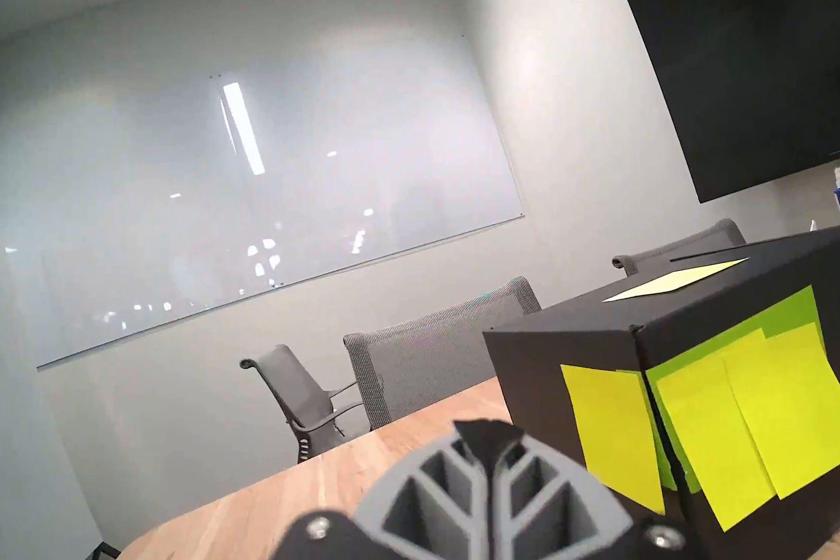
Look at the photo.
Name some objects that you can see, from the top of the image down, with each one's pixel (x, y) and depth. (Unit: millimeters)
- gray mesh chair: [724, 234]; 1389 mm
- yellow sticky note: [673, 281]; 336 mm
- gray mesh chair: [400, 370]; 1024 mm
- gray mesh chair: [309, 410]; 1642 mm
- yellow sticky note: [613, 416]; 261 mm
- yellow sticky note: [712, 435]; 223 mm

